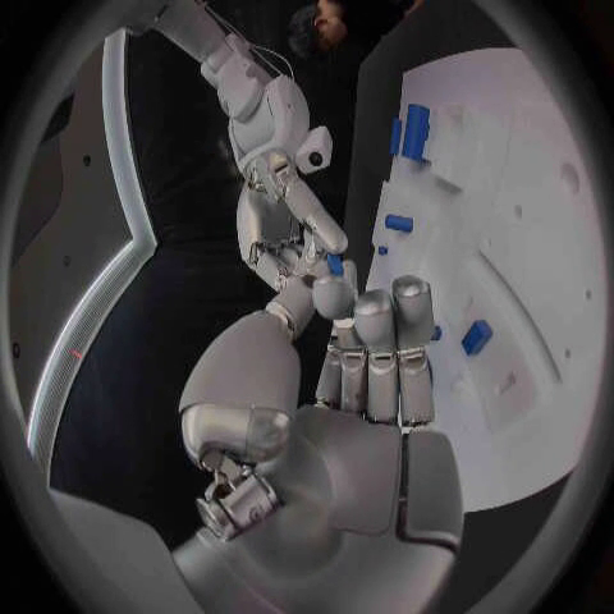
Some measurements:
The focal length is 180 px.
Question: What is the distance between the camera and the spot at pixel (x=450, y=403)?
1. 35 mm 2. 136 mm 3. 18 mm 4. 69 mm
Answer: 2

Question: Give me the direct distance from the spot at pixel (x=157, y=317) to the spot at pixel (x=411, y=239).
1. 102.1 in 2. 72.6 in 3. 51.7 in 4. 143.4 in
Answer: 3

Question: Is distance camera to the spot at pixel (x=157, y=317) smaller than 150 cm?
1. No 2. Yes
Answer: 2

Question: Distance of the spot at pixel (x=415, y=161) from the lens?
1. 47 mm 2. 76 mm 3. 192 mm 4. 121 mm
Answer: 3

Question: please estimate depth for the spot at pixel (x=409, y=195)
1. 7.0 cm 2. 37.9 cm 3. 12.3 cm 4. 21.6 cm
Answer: 4

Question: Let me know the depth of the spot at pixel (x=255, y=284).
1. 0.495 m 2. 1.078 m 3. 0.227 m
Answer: 2

